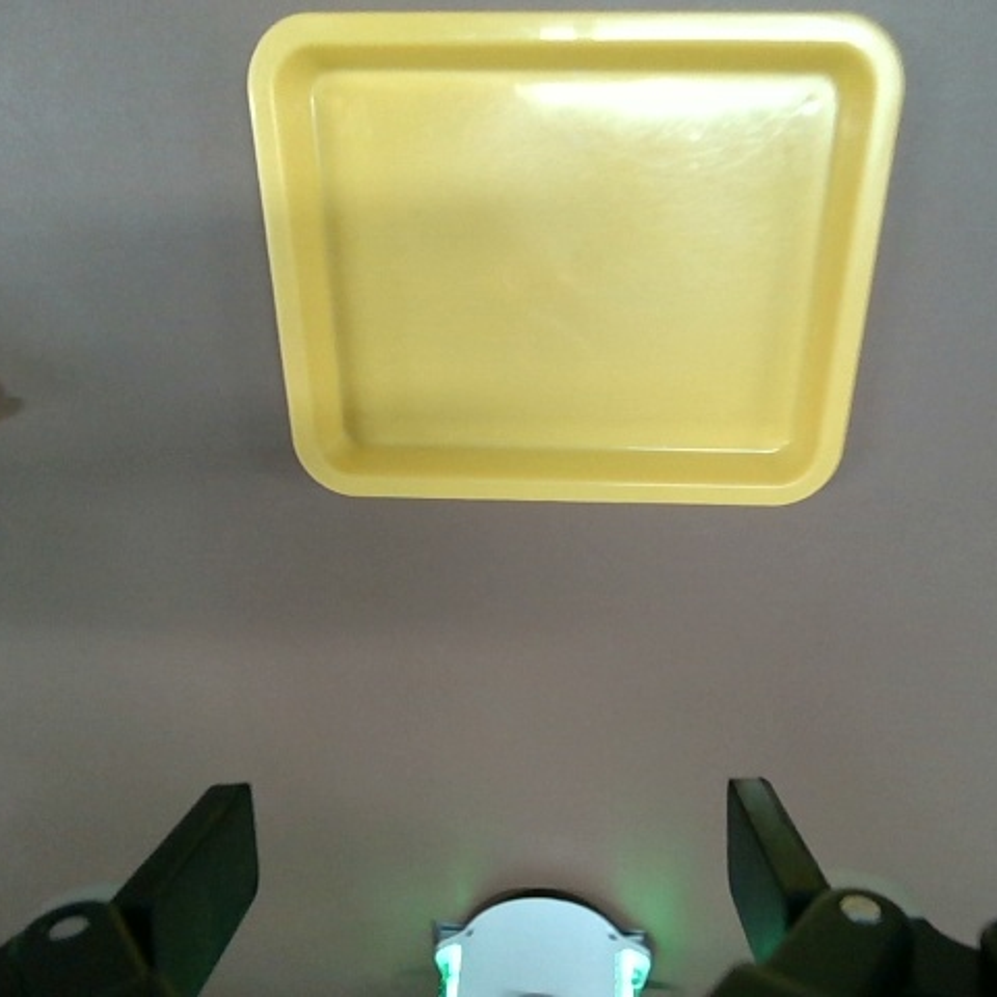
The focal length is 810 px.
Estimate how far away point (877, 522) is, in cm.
52.3
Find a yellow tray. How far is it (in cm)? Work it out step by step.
Position in the image: (574, 239)
Endpoints: (271, 255), (874, 260)
Apparent span = √((874 − 271)² + (260 − 255)²) = 603 px
Physical span ≈ 32.9 cm
Distance from the camera = focal length × physical span / apparent span = 810 × 32.9 / 603 = 44.2 cm
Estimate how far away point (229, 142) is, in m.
0.448
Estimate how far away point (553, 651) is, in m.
0.578
